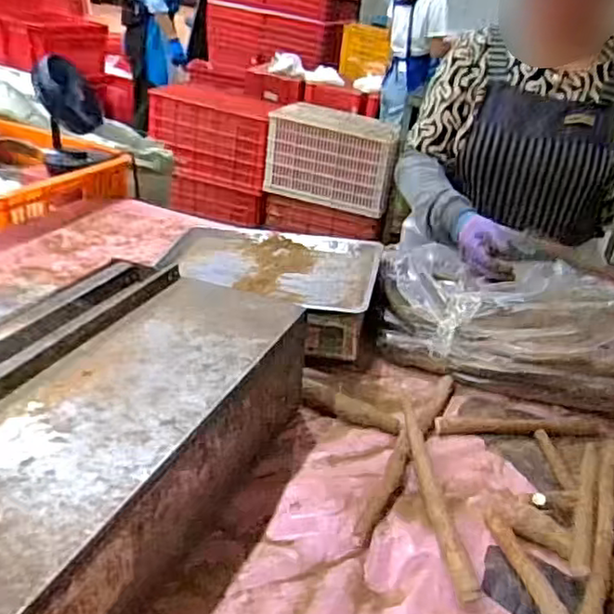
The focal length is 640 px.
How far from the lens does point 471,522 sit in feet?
2.22

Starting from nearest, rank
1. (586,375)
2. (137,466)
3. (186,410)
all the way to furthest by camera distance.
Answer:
(137,466) → (186,410) → (586,375)

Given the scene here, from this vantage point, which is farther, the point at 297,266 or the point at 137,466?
the point at 297,266

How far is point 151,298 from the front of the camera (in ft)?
2.53

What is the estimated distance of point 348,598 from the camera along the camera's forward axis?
23.56 inches

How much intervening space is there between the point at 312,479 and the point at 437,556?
0.565 ft

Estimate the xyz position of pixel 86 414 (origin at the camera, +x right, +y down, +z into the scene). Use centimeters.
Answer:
(-19.1, 9.8, 58.5)

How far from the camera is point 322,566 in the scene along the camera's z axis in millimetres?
627

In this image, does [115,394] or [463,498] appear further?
[463,498]

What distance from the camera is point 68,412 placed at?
58.5cm

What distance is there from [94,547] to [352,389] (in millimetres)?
458

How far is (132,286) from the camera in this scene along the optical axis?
0.79 metres

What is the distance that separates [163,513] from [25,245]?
0.80 meters

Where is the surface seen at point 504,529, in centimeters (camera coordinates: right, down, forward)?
(21.5, 24.4, 65.1)

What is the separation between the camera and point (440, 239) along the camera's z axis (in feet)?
3.61

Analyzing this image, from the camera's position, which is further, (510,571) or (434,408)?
(434,408)

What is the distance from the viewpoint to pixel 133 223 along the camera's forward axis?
133.7 cm

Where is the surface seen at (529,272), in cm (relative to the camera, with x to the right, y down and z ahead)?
(39.4, -5.9, 109.0)

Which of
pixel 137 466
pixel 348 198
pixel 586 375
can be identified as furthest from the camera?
pixel 348 198

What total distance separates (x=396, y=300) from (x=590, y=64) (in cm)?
53.4

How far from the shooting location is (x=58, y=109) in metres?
1.34

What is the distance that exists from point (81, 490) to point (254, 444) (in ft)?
0.79

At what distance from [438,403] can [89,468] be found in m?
0.48
